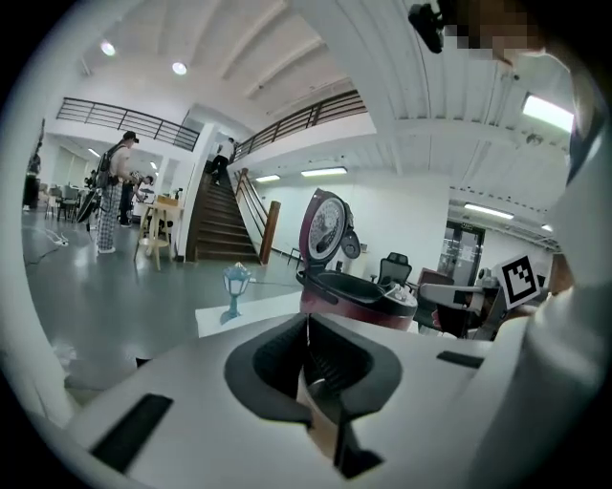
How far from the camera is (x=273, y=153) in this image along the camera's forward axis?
297.8 cm

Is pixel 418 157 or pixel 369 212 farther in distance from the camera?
pixel 369 212

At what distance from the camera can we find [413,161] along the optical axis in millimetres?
2114

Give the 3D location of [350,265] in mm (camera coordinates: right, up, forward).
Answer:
(815, -415, 2592)

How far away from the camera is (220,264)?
211.6cm

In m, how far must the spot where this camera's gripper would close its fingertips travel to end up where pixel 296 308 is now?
0.500

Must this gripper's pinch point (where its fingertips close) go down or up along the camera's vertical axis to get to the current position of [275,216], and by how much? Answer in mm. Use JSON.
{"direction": "up", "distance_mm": 592}

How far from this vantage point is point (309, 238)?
458mm

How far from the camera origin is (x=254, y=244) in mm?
3119

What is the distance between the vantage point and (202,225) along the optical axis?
2439 mm

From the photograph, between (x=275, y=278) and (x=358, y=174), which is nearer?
(x=275, y=278)

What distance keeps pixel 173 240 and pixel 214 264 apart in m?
0.748

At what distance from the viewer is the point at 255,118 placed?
484.8 centimetres

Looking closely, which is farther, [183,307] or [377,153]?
[377,153]

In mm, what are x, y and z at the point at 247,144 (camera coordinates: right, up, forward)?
(-2133, 3578, 4394)

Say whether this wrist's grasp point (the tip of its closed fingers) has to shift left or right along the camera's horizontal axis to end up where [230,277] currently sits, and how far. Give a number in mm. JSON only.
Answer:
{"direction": "left", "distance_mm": 201}

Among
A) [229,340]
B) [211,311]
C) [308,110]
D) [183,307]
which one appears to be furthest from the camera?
[308,110]

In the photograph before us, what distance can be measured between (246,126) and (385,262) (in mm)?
6910

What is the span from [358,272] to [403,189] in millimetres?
1851

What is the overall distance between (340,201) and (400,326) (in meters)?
0.445

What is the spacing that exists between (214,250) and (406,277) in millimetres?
3247

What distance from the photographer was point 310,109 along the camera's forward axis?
102.30 inches

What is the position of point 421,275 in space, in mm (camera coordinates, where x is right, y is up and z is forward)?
(1795, -501, 1887)

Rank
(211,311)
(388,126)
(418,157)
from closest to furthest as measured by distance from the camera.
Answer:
(211,311) < (388,126) < (418,157)

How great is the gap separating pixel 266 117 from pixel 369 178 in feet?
18.705

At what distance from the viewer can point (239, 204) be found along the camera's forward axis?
3901 millimetres

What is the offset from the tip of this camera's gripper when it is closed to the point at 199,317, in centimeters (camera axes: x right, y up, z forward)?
(-33.1, -17.1, 23.9)
